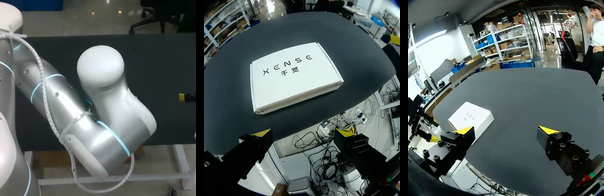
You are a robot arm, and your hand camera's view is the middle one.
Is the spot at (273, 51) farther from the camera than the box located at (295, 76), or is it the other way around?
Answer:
spot at (273, 51)
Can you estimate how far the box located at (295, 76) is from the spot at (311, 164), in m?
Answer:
0.90
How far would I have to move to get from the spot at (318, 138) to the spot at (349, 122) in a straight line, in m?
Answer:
0.42
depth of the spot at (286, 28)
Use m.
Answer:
0.31
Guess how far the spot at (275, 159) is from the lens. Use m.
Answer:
0.76
